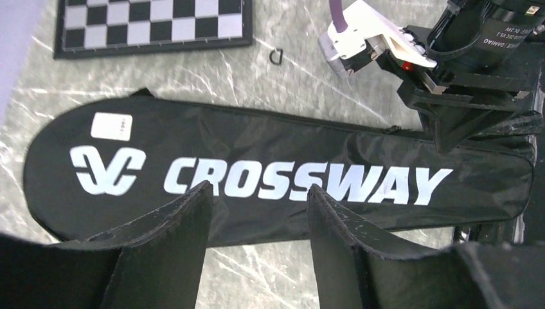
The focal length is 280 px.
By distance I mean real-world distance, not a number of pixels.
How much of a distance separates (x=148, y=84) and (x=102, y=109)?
0.250 ft

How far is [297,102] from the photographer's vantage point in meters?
0.406

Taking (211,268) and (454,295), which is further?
(211,268)

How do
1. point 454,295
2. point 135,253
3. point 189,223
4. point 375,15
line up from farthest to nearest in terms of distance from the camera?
point 375,15, point 189,223, point 135,253, point 454,295

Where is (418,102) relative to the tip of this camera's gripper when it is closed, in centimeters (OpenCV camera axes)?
(12.1, -5.9, 6.7)

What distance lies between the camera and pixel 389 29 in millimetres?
197

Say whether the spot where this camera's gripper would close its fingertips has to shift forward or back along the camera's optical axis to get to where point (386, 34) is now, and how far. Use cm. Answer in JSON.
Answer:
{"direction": "forward", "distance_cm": 4.8}

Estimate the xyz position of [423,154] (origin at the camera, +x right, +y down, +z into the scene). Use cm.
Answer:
(19.2, -0.2, 35.0)

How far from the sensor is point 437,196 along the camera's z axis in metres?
0.349

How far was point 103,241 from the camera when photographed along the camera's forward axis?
69 mm

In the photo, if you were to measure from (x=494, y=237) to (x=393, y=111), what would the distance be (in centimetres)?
21.0

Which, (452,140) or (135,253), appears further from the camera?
(452,140)

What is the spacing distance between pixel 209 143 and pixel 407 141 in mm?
263

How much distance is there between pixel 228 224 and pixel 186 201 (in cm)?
26.8

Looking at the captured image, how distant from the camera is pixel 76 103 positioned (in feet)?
1.444

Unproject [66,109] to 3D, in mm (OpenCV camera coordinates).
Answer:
(-329, -75, 440)

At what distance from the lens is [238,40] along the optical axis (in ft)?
1.329

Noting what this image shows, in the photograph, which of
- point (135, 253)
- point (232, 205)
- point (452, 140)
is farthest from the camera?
point (232, 205)

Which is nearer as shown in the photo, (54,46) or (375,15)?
(375,15)

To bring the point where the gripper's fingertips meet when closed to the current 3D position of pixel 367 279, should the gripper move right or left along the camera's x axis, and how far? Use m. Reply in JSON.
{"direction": "right", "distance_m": 0.026}

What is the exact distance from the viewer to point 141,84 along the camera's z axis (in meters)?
0.433

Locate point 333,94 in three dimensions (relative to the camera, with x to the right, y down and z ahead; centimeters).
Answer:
(8.9, -9.0, 40.3)

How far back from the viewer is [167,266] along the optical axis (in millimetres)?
83

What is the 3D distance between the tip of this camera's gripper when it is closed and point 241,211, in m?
0.228

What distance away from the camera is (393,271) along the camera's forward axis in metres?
0.047

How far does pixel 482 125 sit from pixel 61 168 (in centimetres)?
53.5

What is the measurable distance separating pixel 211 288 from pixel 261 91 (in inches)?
11.41
